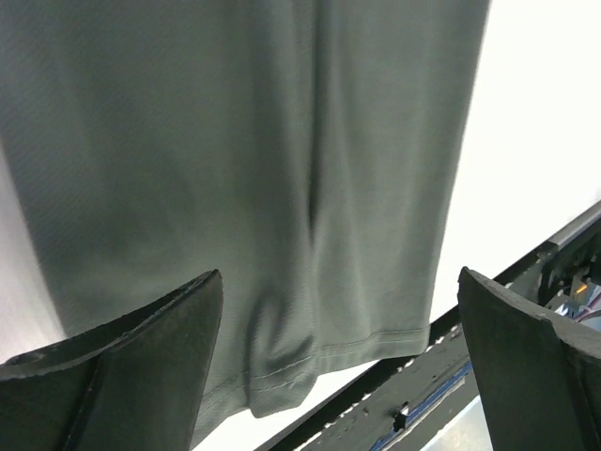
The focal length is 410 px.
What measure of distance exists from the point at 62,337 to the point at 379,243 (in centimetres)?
14.9

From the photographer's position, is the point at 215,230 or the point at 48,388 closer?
the point at 48,388

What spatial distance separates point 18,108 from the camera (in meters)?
0.123

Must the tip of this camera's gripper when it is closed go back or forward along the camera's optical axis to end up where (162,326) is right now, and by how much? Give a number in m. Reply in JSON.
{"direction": "back", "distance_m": 0.047}

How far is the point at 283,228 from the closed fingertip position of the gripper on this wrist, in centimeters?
3.8

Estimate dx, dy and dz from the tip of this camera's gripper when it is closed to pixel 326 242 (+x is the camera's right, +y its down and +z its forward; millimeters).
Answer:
(-2, -11, 48)

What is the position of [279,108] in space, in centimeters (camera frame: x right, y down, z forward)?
(-0.8, -4.5, 15.8)

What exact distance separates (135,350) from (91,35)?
0.301 feet

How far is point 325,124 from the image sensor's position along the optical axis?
170 mm

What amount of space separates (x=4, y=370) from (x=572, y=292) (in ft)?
1.570

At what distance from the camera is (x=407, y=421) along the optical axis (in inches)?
12.27

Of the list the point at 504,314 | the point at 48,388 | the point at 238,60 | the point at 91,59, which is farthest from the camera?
the point at 238,60

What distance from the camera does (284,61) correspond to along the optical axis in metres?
0.153

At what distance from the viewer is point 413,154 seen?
211 mm

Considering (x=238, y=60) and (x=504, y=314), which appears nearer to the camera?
(x=504, y=314)

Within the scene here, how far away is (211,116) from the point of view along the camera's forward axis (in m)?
0.150

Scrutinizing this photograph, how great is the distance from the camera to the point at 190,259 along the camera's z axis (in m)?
0.167

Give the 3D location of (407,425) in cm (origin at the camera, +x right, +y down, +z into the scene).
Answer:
(8.5, 15.8, 31.3)

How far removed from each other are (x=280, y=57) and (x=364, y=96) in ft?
0.155

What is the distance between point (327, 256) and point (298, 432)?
0.410ft

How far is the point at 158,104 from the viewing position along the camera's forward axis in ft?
0.459

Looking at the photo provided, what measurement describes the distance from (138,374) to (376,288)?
164 millimetres

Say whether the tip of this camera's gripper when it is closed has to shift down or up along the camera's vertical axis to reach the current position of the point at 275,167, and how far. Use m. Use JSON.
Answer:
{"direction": "up", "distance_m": 0.042}

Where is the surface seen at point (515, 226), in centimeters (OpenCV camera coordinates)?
(17.3, 0.1, 31.1)

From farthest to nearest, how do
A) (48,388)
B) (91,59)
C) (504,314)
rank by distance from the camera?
(91,59) → (504,314) → (48,388)

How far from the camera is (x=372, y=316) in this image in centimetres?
24.1

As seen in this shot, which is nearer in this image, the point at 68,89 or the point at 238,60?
the point at 68,89
